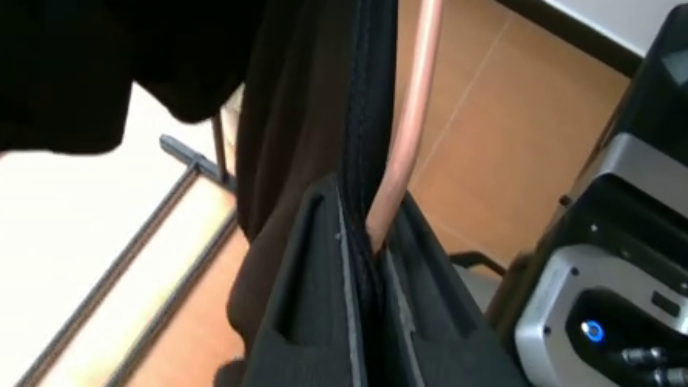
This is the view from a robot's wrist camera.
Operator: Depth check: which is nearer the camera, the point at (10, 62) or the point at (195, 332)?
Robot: The point at (10, 62)
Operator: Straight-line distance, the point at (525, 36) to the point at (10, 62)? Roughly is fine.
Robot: Around 1.6 m
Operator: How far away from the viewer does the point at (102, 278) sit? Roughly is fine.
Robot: Around 1.2 m
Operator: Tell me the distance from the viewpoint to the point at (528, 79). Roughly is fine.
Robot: Around 1.7 m
